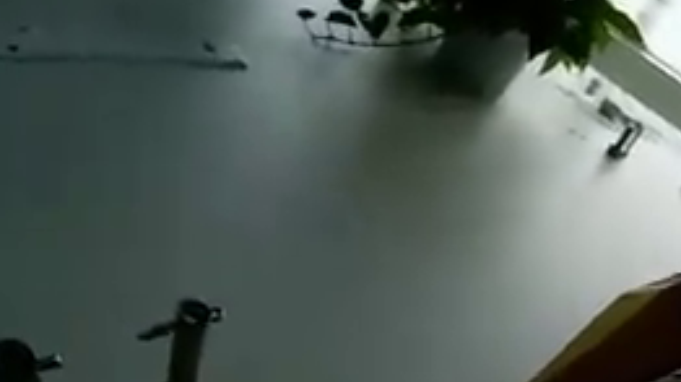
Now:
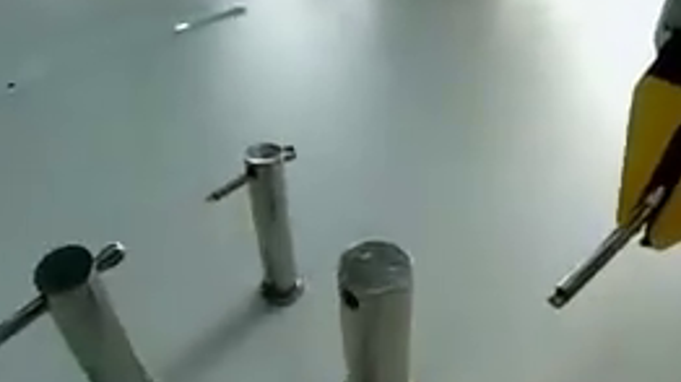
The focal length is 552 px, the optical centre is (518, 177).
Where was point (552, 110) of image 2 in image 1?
[474, 295]
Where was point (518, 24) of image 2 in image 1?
[484, 182]
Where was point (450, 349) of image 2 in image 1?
out of view
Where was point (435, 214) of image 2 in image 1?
[330, 374]
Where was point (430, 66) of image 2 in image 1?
[384, 206]
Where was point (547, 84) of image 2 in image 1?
[482, 263]
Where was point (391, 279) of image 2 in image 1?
out of view
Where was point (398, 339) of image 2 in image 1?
out of view
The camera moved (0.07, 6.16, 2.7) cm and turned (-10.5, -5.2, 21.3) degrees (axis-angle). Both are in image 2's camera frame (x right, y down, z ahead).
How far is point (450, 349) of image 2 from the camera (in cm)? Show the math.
Same point in image 1: out of view, so can't triangulate
Depth by eye: about 19.6 cm
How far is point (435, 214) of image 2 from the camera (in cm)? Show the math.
Same point in image 1: (330, 374)
Lens distortion: too large to triangulate
Depth by eye: about 26.6 cm
